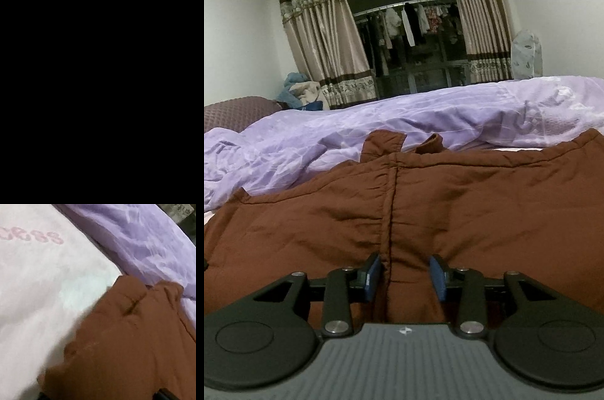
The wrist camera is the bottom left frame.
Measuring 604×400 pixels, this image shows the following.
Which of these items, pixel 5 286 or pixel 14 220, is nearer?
pixel 5 286

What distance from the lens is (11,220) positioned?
26.4cm

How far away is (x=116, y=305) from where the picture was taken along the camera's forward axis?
208mm

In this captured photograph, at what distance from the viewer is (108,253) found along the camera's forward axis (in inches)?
16.00

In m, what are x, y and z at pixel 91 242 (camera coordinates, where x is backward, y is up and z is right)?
(-0.391, 0.098, -0.011)

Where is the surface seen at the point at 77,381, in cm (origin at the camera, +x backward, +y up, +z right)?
(-12.0, -4.1, -1.1)

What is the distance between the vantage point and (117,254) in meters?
0.400

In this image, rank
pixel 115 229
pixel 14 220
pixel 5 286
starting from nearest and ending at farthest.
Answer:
pixel 5 286, pixel 14 220, pixel 115 229

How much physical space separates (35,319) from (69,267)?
10.8cm

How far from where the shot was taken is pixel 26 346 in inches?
6.43

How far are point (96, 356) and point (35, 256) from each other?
15.7 cm

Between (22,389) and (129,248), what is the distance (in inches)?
12.42

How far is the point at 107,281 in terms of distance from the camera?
0.328 metres

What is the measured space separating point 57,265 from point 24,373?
147 millimetres

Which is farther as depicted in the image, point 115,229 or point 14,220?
point 115,229

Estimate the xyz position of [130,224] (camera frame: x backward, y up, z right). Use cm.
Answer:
(-41.6, 14.0, 5.7)

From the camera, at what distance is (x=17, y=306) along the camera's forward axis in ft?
0.601

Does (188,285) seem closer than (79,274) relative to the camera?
No

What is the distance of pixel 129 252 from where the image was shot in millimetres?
400

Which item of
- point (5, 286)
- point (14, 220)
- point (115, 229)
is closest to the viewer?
point (5, 286)

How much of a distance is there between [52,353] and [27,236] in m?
0.152

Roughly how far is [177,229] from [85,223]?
39.7 centimetres

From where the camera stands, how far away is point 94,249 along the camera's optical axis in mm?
374
